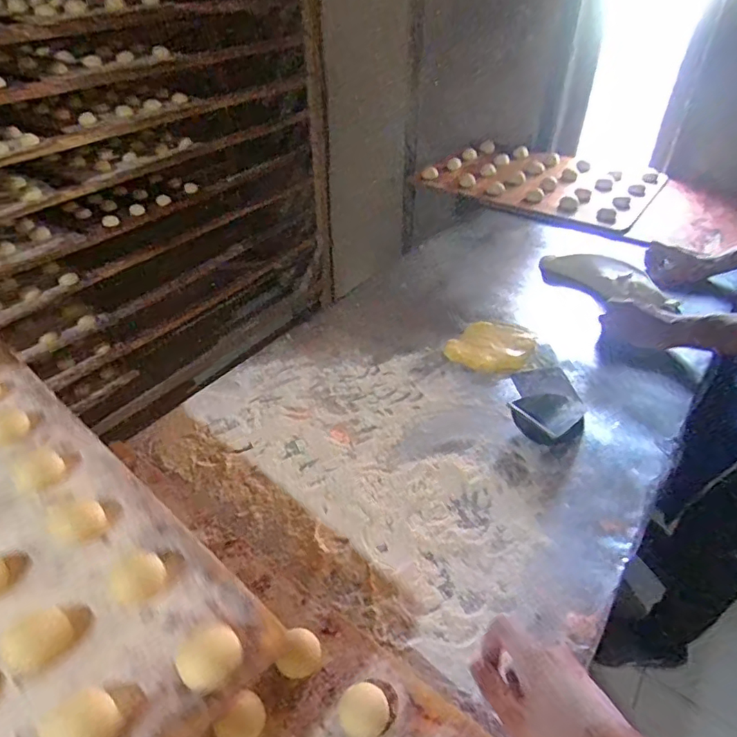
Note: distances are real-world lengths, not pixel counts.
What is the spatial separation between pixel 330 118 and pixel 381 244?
542 millimetres

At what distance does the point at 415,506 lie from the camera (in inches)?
26.40

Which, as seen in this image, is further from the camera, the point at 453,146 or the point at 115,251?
the point at 453,146

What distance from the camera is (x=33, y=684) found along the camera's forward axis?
35.6cm

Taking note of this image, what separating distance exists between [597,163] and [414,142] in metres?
0.726

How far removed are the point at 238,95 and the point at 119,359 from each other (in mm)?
958

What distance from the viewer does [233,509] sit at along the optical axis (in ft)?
2.154

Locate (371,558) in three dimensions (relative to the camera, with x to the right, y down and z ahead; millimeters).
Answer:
(4, 225, 615)

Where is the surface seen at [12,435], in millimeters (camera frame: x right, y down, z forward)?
(-365, 68, 535)

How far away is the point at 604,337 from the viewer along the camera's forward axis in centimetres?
90.6

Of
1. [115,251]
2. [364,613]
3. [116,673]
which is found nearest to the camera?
[116,673]

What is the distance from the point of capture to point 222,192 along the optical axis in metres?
1.834

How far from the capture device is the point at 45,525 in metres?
0.459

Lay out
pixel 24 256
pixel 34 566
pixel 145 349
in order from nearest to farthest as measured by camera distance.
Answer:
pixel 34 566 < pixel 24 256 < pixel 145 349

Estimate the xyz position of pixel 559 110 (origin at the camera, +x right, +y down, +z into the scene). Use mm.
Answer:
(535, -721, 1461)

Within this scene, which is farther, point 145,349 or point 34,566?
point 145,349

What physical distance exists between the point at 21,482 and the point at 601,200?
51.55 inches

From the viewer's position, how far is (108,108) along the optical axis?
152.2 cm

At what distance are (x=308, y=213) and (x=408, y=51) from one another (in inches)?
28.32

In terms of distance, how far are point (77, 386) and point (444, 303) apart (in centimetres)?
126.4

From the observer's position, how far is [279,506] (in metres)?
0.669

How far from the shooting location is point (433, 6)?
5.283 ft

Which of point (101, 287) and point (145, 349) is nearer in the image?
point (101, 287)
